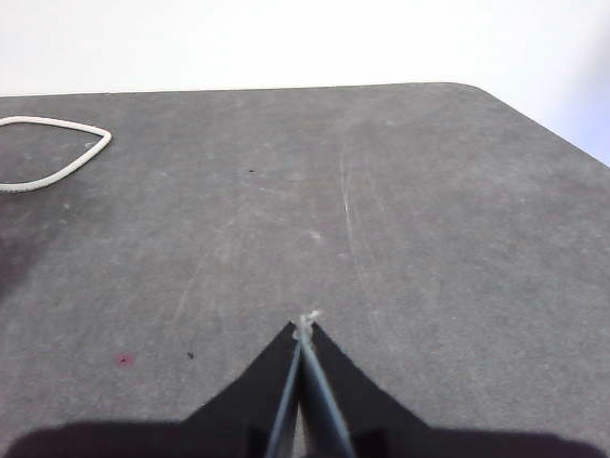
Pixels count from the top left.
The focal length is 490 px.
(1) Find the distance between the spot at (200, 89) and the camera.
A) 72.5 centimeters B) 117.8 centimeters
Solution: A) 72.5 centimeters
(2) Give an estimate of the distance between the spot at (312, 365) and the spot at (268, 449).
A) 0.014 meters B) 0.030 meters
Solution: B) 0.030 meters
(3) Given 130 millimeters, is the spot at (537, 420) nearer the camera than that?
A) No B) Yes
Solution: A) No
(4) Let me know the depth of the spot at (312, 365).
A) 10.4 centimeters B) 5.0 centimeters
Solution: A) 10.4 centimeters
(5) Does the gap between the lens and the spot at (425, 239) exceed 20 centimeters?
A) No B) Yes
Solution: B) Yes
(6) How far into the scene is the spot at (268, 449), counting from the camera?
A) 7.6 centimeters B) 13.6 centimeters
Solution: A) 7.6 centimeters
